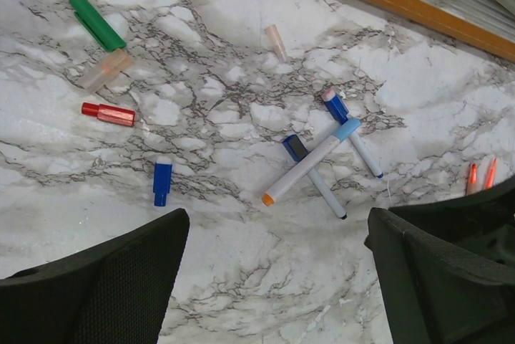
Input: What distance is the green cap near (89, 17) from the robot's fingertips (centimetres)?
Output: 20.0 cm
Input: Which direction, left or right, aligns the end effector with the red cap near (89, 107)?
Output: left
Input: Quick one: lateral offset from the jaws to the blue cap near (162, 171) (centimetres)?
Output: 9.5 cm left
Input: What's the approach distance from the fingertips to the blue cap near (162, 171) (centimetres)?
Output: 7.8 cm
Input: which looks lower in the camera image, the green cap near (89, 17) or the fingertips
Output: the fingertips
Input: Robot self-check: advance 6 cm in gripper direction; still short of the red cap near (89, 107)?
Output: yes
